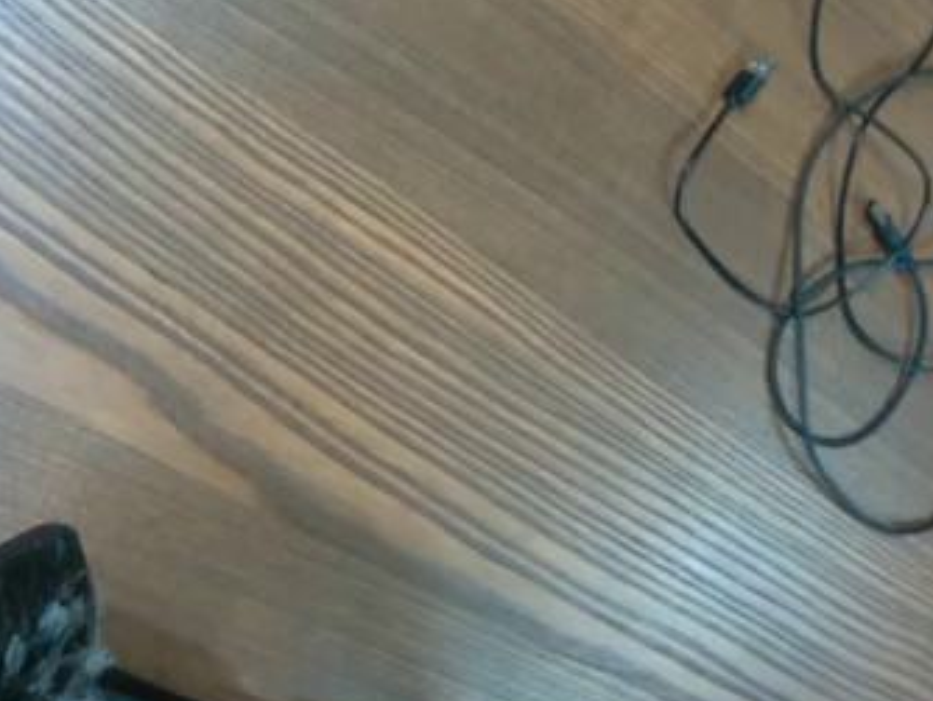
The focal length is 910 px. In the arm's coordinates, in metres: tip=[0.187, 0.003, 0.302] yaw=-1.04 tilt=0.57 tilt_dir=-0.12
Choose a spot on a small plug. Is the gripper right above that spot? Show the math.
Small plug: pixel (747, 82)
Spot straight below the gripper: (266, 326)
Offset right in the image ≈ 0.244 m
Offset up in the image ≈ 0.125 m
Image right, in the arm's axes = (cos(yaw), sin(yaw)) = (cos(-1.04), sin(-1.04)) = (0.506, -0.862)
Image up, in the arm's axes = (-sin(yaw), cos(yaw)) = (0.862, 0.506)
Move = offset right · image right + offset up · image up = 0.244 · (0.506, -0.862) + 0.125 · (0.862, 0.506) = (0.231, -0.147) m
New position = tip + move = (0.187, 0.003) + (0.231, -0.147) = (0.418, -0.144) m
Distance to move = √(0.231² + (-0.147)²) = 0.274 m
Lined up (within 0.02 m)? 0.274 ≥ 0.02, so no
